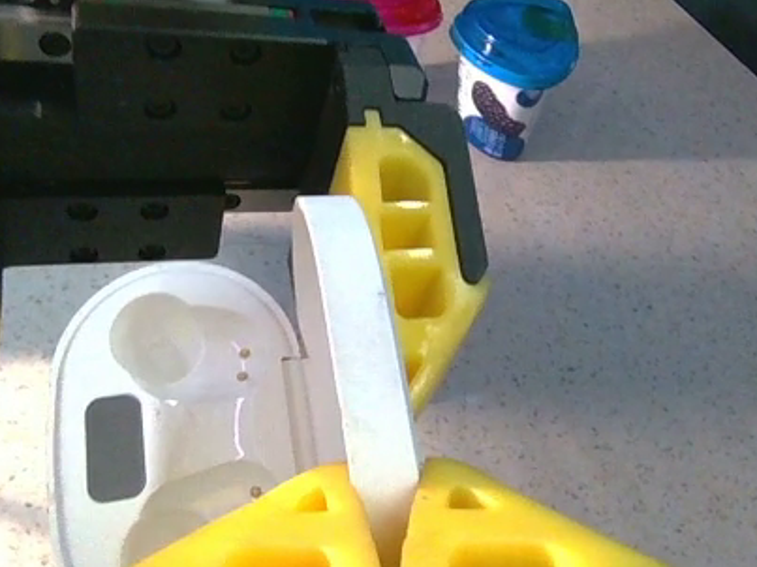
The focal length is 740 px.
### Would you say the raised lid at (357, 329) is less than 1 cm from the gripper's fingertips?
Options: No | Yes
No

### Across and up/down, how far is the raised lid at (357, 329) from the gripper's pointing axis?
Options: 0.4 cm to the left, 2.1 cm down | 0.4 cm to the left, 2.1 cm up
0.4 cm to the left, 2.1 cm up

